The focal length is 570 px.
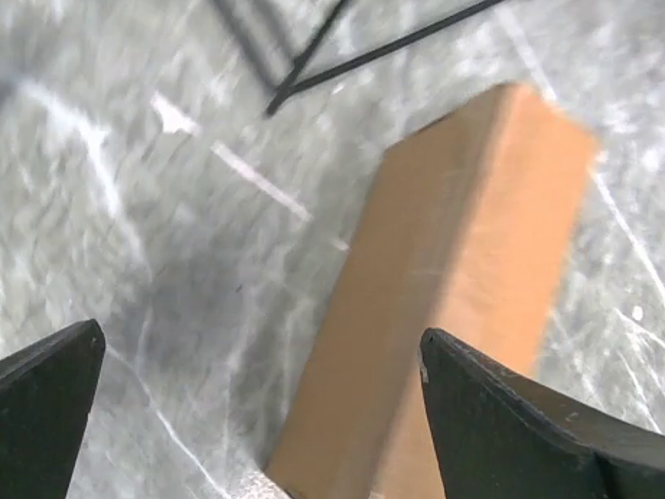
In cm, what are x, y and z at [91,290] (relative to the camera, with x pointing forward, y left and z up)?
(24.9, 11.0, -1.9)

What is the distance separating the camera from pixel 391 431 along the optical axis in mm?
189

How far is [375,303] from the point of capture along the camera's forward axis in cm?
24.2

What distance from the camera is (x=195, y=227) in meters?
0.27

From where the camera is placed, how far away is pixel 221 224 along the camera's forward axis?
27.6 centimetres

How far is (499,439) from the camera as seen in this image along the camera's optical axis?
9.8cm

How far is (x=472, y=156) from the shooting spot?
0.729 feet

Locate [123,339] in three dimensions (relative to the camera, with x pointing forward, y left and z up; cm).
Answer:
(25.1, 9.6, -4.2)

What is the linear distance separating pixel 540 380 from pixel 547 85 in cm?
17.7

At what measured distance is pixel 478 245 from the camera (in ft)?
0.69

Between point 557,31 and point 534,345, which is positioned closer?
point 534,345

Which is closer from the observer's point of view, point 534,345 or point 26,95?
point 534,345

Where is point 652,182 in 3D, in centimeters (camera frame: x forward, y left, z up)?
(37.8, -20.3, 4.2)

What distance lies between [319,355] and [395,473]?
0.09 metres

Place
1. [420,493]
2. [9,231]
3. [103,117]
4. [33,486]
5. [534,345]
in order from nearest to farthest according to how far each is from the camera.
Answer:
[33,486], [420,493], [534,345], [9,231], [103,117]

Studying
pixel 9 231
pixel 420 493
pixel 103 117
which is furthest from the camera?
pixel 103 117

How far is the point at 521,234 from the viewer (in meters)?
0.22

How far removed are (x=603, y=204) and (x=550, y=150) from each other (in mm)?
158

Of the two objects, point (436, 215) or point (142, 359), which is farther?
point (142, 359)

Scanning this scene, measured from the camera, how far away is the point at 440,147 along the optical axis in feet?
0.81

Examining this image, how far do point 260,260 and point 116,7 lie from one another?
14.4 centimetres

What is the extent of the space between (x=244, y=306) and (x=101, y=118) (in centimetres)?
11.3

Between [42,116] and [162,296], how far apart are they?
0.331 feet
